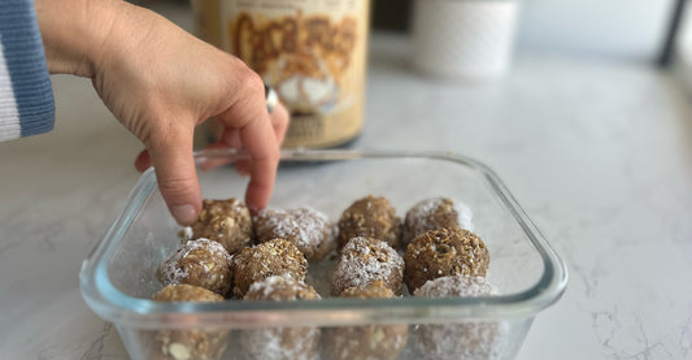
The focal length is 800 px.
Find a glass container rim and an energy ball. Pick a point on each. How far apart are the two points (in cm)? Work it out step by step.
Glass container rim: at (329, 306), depth ≈ 29.5 cm
Energy ball: at (444, 256), depth ≈ 35.7 cm
Difference across the image ≈ 5.2 cm
Depth difference = 35.7 - 29.5 = 6.2 cm
Total distance = sqrt(difference across the image^2 + depth difference^2) = sqrt(5.2^2 + 6.2^2) = 8.1 cm
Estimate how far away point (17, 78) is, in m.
0.325
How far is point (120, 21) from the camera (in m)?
0.329
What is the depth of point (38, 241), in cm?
42.9
